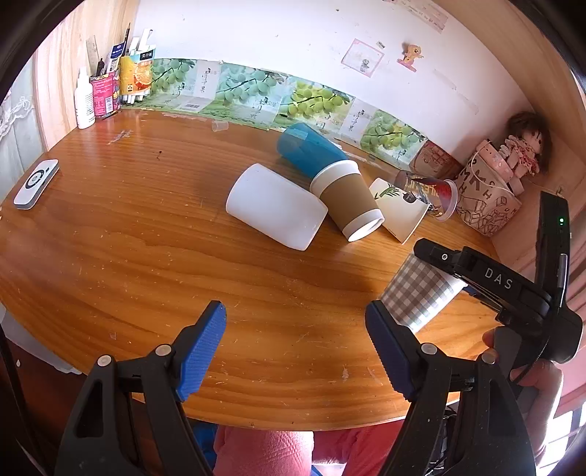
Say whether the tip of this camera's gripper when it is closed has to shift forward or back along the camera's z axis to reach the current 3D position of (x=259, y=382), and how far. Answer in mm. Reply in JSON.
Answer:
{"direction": "forward", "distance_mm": 22}

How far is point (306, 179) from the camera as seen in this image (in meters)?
0.33

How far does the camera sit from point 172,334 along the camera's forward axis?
151mm

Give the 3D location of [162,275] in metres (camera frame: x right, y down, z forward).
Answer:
(-0.118, 0.027, 0.176)

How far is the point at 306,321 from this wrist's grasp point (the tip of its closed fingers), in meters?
0.08

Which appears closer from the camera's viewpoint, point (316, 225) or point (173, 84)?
point (316, 225)

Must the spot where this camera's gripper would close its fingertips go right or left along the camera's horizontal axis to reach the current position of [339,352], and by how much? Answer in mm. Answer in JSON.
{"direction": "right", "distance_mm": 43}

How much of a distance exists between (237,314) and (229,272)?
41 mm

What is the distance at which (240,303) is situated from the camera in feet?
0.62

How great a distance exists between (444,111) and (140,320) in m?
0.67

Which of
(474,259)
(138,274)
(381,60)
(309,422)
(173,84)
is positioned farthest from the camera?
(173,84)

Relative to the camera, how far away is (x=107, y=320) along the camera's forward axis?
133mm

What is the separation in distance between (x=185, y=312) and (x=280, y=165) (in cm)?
25.0

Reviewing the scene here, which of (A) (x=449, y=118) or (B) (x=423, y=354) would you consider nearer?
(B) (x=423, y=354)

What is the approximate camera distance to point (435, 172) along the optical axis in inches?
20.81

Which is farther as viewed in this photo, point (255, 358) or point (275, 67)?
point (275, 67)

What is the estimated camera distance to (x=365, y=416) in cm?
15.4

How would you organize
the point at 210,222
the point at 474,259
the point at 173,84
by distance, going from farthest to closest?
1. the point at 173,84
2. the point at 210,222
3. the point at 474,259

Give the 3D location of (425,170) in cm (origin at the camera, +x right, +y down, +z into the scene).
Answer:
(36.8, -20.8, 52.9)

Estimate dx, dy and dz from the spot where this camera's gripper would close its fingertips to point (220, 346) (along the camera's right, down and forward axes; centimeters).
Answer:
(-5.8, 4.7, 3.0)

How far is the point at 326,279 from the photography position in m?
0.23

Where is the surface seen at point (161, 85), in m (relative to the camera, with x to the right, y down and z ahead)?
(-0.323, -0.390, 0.374)

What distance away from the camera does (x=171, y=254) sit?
0.19m

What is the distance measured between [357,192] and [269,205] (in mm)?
107

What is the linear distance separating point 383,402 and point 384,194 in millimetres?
253

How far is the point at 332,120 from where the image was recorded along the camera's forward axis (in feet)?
1.51

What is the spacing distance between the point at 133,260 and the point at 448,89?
2.167ft
